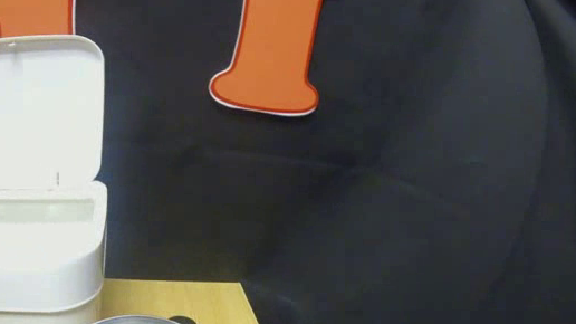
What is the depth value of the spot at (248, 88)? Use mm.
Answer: Roughly 499 millimetres
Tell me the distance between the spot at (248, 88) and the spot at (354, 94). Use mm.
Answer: Roughly 159 millimetres
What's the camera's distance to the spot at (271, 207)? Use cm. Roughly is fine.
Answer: Roughly 60 centimetres
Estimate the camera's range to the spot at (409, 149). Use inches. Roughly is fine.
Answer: Roughly 20 inches
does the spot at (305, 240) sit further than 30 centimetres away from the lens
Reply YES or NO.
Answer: YES
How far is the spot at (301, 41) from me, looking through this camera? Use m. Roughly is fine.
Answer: Roughly 0.48 metres
